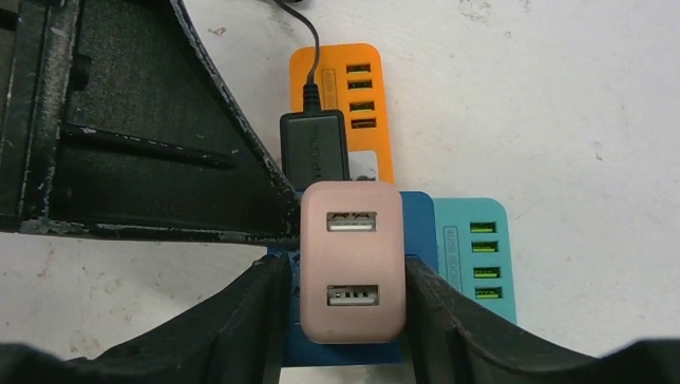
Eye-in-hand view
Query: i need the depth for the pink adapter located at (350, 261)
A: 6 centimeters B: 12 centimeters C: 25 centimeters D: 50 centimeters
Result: B
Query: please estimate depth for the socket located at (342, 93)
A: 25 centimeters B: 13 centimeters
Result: A
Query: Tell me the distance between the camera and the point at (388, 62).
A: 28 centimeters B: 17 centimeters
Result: A
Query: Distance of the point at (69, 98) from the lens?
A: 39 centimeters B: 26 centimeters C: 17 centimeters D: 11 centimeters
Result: D
